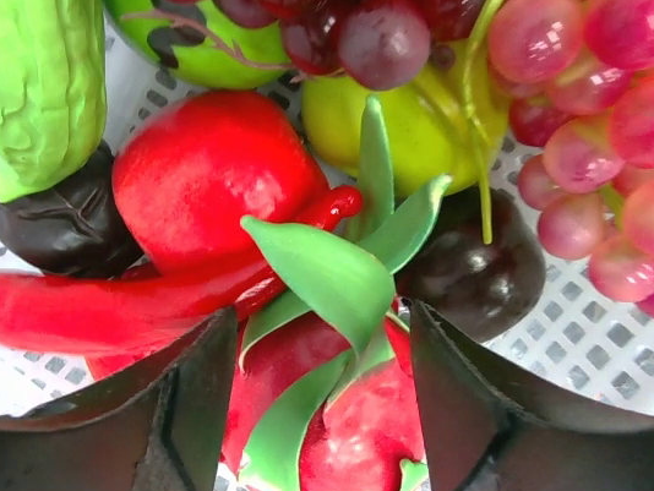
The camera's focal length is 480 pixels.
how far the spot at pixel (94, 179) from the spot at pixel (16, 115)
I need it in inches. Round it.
Roughly 2 inches in a straight line.

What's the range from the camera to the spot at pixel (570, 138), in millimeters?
Roughly 114 millimeters from the viewpoint.

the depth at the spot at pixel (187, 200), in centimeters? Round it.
Around 15 centimeters.

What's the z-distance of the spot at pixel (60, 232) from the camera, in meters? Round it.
That's 0.18 meters.

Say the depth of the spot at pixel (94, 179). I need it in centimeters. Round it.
Estimated at 18 centimeters.

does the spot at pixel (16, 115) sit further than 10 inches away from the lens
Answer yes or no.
No.

